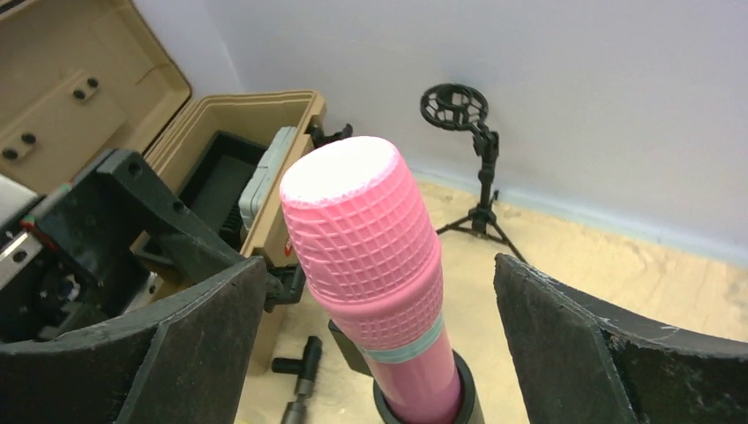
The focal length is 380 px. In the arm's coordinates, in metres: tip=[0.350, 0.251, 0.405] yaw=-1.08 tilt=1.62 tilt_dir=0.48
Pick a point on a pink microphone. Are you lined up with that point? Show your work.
Pink microphone: pixel (364, 240)
Spot straight below the gripper: (376, 285)
Gap right in the image ≈ 0.005 m, ignoring height (the point only appears left of the landing spot because of the viewpoint)
Gap up in the image ≈ -0.018 m, ignoring height (the point only appears above the landing spot because of the viewpoint)
Image right, in the arm's axes = (cos(yaw), sin(yaw)) = (cos(-1.08), sin(-1.08)) = (0.471, -0.882)
Image up, in the arm's axes = (-sin(yaw), cos(yaw)) = (0.882, 0.471)
Move = gap right * image right + gap up * image up = 0.005 * (0.471, -0.882) + (-0.018) * (0.882, 0.471) = (-0.014, -0.013) m
New position = tip + move = (0.350, 0.251) + (-0.014, -0.013) = (0.336, 0.238) m
Length of the move = sqrt((-0.014)^2 + (-0.013)^2) = 0.019 m
Lined up (within 0.02 m)? 0.019 < 0.02, so yes
